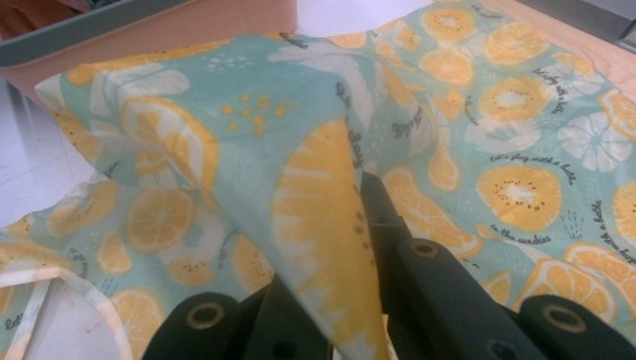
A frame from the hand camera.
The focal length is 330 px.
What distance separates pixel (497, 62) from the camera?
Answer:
Roughly 10.8 inches.
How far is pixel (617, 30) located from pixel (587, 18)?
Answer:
4.4 inches or so.
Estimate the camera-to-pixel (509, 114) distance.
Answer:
The camera is 9.6 inches from pixel (509, 114).
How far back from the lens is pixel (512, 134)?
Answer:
Estimated at 9.2 inches.
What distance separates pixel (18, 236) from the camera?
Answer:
The camera is 8.5 inches from pixel (18, 236).
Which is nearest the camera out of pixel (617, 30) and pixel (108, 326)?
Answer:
Closer: pixel (108, 326)
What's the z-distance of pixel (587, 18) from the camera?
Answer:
50.7 inches from the camera.
